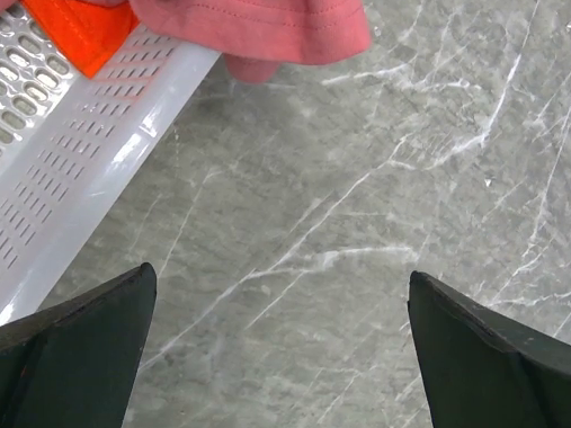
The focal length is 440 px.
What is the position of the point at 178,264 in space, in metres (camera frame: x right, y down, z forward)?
(-0.069, 0.032, 0.285)

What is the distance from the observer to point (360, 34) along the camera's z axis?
191 mm

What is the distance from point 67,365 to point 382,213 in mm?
293

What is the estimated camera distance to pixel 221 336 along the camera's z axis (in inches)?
11.86

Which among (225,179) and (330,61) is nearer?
(330,61)

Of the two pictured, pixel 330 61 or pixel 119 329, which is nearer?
pixel 119 329

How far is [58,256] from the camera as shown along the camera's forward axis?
16.0 cm

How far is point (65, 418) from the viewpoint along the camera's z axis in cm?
9.4

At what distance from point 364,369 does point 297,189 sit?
0.162m

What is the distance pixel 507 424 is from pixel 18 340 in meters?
0.093

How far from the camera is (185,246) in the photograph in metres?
0.286

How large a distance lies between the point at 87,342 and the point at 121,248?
6.85 inches

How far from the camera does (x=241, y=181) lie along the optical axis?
11.84 inches

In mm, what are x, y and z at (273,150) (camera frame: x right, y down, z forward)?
(-8, -44, 310)

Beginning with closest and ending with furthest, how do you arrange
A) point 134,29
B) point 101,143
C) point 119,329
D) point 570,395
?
point 570,395 < point 119,329 < point 101,143 < point 134,29

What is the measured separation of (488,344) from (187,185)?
0.229 meters

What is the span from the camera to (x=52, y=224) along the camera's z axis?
0.165 metres

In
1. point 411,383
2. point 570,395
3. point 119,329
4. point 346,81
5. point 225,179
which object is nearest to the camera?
point 570,395

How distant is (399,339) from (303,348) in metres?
0.095

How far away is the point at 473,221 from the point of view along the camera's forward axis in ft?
1.330

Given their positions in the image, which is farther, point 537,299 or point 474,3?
point 537,299

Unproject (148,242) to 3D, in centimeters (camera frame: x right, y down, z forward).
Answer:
(-8.5, 1.8, 27.6)

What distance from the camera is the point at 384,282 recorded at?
1.190 ft
